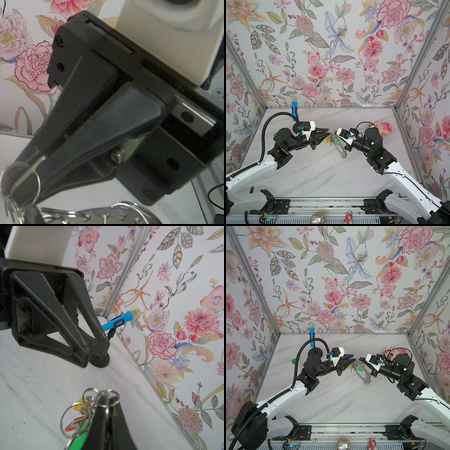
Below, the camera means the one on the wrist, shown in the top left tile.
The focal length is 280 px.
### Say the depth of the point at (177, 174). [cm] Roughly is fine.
18 centimeters

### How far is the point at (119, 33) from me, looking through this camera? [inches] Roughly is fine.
7 inches

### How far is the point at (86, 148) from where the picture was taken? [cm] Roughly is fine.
14 centimeters

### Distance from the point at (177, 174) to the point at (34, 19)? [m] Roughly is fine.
0.56 meters

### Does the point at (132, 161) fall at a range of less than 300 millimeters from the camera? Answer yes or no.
yes

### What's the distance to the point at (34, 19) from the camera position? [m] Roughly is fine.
0.65 meters

